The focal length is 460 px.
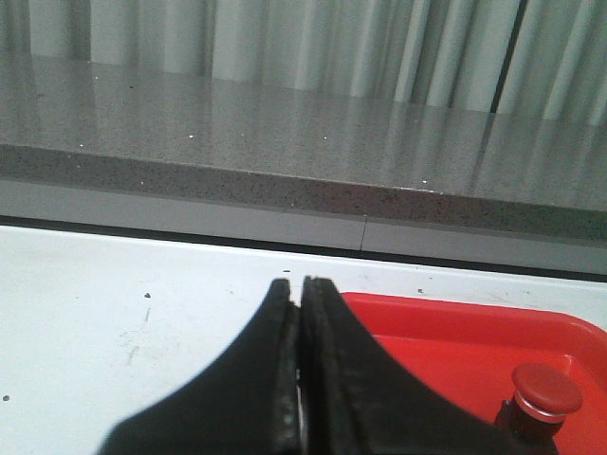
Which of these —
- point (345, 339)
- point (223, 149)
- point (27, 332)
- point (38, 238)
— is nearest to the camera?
point (345, 339)

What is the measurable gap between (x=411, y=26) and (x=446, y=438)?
3.743 ft

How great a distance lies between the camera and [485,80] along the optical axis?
3.721 feet

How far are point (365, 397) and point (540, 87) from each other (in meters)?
1.27

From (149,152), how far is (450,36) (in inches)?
32.90

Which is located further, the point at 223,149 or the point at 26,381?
the point at 223,149

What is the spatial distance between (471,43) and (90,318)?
3.445ft

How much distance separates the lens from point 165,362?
1.193 feet

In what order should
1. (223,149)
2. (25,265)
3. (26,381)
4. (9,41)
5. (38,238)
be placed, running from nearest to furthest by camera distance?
(26,381) → (25,265) → (38,238) → (223,149) → (9,41)

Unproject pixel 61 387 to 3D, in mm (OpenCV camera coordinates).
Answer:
(-171, 127, 329)

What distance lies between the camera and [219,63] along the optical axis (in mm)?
1125

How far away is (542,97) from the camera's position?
1166 millimetres

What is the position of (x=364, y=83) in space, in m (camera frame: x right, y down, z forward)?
(0.146, -0.296, 1.125)

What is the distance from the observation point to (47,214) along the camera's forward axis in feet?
1.78

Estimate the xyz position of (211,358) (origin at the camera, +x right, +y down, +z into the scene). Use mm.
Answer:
(-74, 122, 374)

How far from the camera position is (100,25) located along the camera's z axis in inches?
42.11

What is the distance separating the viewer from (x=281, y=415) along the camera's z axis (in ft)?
0.22

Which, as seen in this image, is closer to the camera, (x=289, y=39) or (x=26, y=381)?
(x=26, y=381)

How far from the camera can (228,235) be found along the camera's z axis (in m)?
0.56

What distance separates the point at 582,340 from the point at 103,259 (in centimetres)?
47.1

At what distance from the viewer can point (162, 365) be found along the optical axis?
36.1cm

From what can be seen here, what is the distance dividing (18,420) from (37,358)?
0.196ft

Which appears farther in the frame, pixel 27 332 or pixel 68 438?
pixel 27 332
